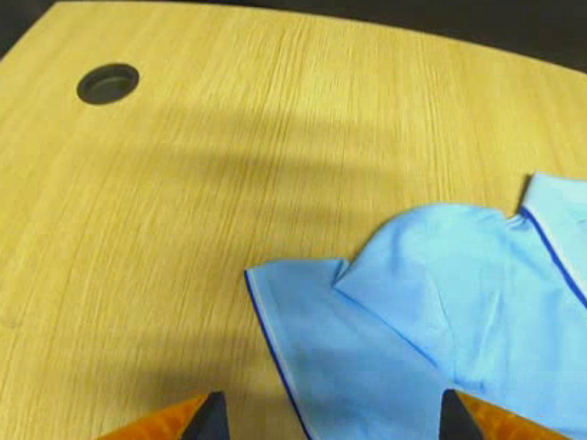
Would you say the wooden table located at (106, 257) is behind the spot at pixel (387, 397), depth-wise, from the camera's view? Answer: Yes.
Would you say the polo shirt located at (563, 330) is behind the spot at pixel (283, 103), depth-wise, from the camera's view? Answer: No.
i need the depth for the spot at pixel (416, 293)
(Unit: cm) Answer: 26.4 centimeters.
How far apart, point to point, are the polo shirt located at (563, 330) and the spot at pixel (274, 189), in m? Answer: 0.221 meters.
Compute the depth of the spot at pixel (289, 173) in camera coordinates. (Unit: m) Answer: 0.313 meters.
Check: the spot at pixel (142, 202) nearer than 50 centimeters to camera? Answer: Yes.
